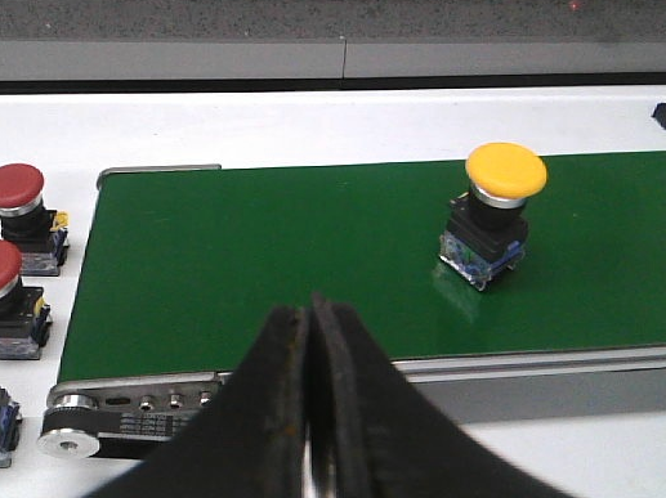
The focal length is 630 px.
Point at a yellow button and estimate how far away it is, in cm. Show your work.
Pixel: (506, 169)
Endpoints: (466, 171), (545, 171)
Span in the image = 545 - 466 = 79 px
Physical span ~ 3.7 cm
Depth = focal length * physical span / span in the image = 630 * 3.7 / 79 = 29.5 cm
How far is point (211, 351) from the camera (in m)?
0.317
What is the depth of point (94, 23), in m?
0.543
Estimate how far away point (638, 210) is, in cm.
39.5
